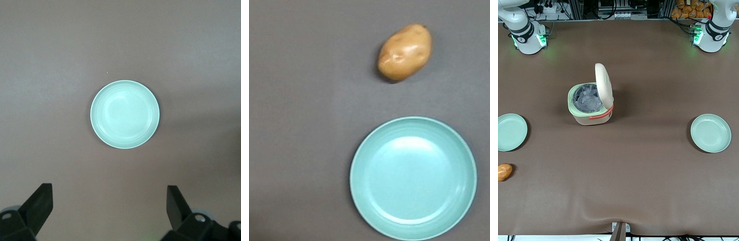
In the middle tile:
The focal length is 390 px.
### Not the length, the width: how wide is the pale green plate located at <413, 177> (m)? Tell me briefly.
Width-wise, the pale green plate located at <413, 177> comes in at 0.204 meters.

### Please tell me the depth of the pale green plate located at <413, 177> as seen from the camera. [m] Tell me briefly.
The pale green plate located at <413, 177> lies at roughly 0.631 meters from the camera.

